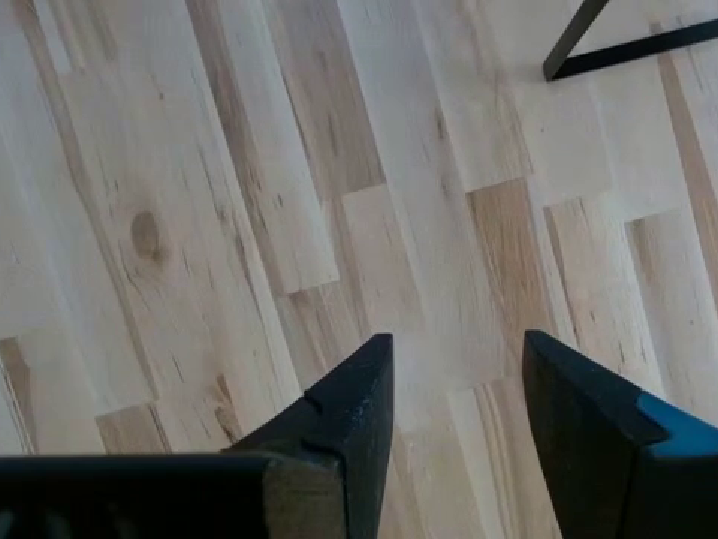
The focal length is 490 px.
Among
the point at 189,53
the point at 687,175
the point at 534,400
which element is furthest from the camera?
the point at 189,53

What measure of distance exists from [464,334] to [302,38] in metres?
0.206

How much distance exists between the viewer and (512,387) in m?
0.299

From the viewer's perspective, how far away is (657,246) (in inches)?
11.13

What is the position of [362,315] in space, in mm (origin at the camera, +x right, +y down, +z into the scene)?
(3, 29, 306)

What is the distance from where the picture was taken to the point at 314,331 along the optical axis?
31.0 cm

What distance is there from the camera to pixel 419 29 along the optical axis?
0.955 feet

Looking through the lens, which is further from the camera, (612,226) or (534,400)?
(612,226)

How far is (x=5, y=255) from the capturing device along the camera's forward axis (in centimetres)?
32.7

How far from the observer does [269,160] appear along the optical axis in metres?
0.306

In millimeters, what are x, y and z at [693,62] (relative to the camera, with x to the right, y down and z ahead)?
(204, -127, 273)

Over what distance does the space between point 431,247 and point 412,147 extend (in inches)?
2.46

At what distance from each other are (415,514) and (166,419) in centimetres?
17.0

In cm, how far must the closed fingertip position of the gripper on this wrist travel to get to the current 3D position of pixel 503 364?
20.8

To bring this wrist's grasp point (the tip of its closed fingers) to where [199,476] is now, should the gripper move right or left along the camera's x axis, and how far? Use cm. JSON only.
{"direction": "left", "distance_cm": 3.5}

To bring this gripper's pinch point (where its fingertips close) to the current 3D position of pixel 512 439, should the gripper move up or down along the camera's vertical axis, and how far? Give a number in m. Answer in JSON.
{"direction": "down", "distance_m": 0.090}

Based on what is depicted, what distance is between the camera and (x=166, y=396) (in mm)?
323

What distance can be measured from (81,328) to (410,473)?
228 mm

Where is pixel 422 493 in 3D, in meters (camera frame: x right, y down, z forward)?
(0.041, 0.145, 0.310)

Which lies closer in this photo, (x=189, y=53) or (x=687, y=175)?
(x=687, y=175)

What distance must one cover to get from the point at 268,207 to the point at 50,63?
15.8 centimetres

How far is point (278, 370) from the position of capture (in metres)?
0.314

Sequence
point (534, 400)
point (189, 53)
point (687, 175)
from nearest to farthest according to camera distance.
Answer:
point (534, 400)
point (687, 175)
point (189, 53)

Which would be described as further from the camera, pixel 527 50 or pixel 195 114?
pixel 195 114

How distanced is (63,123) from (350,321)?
21.4 cm

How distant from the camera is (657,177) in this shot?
11.02 inches

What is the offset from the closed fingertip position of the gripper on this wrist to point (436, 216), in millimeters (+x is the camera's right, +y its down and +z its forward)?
(25, -51, 190)
